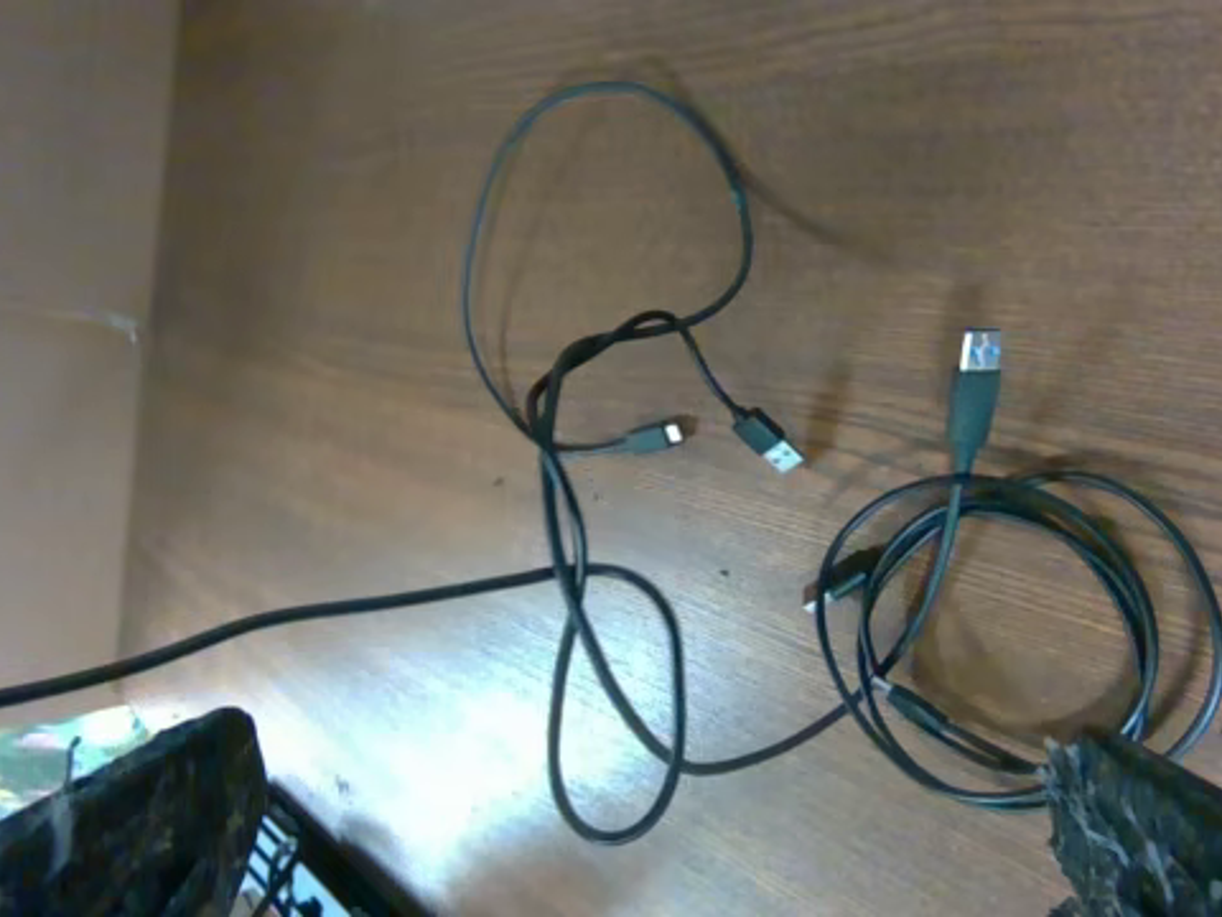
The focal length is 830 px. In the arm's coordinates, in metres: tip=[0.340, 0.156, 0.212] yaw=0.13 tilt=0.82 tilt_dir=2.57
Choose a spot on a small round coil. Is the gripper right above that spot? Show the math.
Small round coil: at (1205, 635)
Where the gripper would land: (1106, 602)
Offset right in the image: about 0.027 m
Offset up in the image: about -0.009 m
Image right, in the arm's axes = (cos(yaw), sin(yaw)) = (cos(0.13), sin(0.13)) = (0.992, 0.130)
Image up, in the arm's axes = (-sin(yaw), cos(yaw)) = (-0.130, 0.992)
Move = offset right * image right + offset up * image up = 0.027 * (0.992, 0.130) + (-0.009) * (-0.130, 0.992) = (0.028, -0.005) m
New position = tip + move = (0.340, 0.156) + (0.028, -0.005) = (0.368, 0.151) m
Distance to move = sqrt(0.028^2 + (-0.005)^2) = 0.028 m
Lined up (within 0.02 m)? 0.028 >= 0.02, so no
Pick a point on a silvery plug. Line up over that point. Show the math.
Silvery plug: at (976, 357)
Where the gripper would land: (1106, 602)
Offset right in the image: about -0.034 m
Offset up in the image: about 0.080 m
Image right, in the arm's axes = (cos(yaw), sin(yaw)) = (cos(0.13), sin(0.13)) = (0.992, 0.130)
Image up, in the arm's axes = (-sin(yaw), cos(yaw)) = (-0.130, 0.992)
Move = offset right * image right + offset up * image up = -0.034 * (0.992, 0.130) + 0.080 * (-0.130, 0.992) = (-0.044, 0.075) m
New position = tip + move = (0.340, 0.156) + (-0.044, 0.075) = (0.296, 0.231) m
Distance to move = sqrt((-0.044)^2 + 0.075^2) = 0.087 m
Lined up before the move (within 0.02 m)? 0.087 >= 0.02, so no
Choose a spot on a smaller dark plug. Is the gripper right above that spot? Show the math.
Smaller dark plug: at (770, 447)
Where the gripper would land: (1106, 602)
Offset right in the image: about -0.126 m
Offset up in the image: about 0.056 m
Image right, in the arm's axes = (cos(yaw), sin(yaw)) = (cos(0.13), sin(0.13)) = (0.992, 0.130)
Image up, in the arm's axes = (-sin(yaw), cos(yaw)) = (-0.130, 0.992)
Move = offset right * image right + offset up * image up = -0.126 * (0.992, 0.130) + 0.056 * (-0.130, 0.992) = (-0.132, 0.039) m
New position = tip + move = (0.340, 0.156) + (-0.132, 0.039) = (0.208, 0.195) m
Distance to move = sqrt((-0.132)^2 + 0.039^2) = 0.138 m
Lined up (within 0.02 m)? 0.138 >= 0.02, so no
